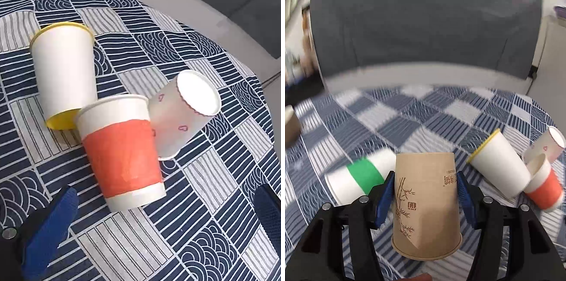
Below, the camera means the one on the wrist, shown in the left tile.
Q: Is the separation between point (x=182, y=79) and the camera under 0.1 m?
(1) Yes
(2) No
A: 2
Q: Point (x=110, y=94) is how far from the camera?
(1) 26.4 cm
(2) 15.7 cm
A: 1
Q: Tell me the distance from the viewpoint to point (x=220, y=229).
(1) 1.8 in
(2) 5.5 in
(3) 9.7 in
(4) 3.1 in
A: 3
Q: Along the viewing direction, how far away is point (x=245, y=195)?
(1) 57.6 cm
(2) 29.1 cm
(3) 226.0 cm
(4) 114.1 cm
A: 2
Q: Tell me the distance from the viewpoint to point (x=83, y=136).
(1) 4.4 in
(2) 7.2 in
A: 2
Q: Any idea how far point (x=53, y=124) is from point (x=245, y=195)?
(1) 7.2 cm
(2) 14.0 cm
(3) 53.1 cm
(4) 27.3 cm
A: 4
